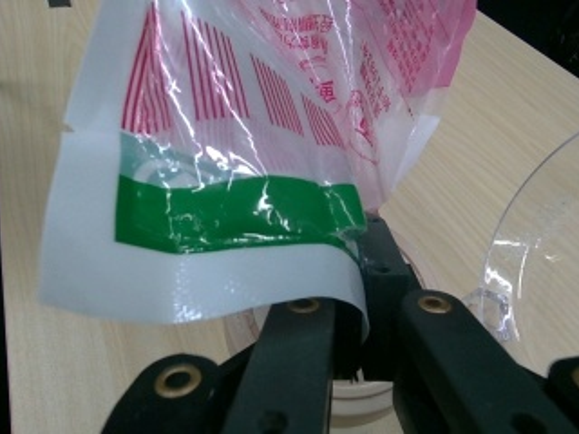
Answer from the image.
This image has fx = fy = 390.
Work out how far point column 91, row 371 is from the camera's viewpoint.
202 mm
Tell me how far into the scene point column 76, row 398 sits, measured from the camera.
194 mm
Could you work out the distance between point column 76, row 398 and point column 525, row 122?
431 mm
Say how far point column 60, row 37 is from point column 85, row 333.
312 mm
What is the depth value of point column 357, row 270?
85 mm
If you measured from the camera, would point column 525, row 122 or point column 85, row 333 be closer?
point column 85, row 333
